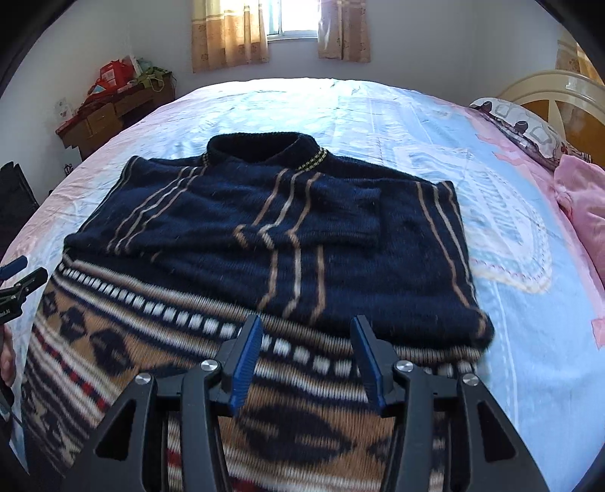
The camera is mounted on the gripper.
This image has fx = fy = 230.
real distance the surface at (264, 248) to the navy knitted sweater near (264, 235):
1.2 cm
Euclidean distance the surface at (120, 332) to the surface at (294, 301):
14.5 cm
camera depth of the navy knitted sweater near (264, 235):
18.6 cm
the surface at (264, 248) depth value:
18.1 cm
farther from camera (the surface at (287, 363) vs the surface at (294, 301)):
the surface at (294, 301)
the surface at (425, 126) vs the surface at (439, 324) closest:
the surface at (439, 324)
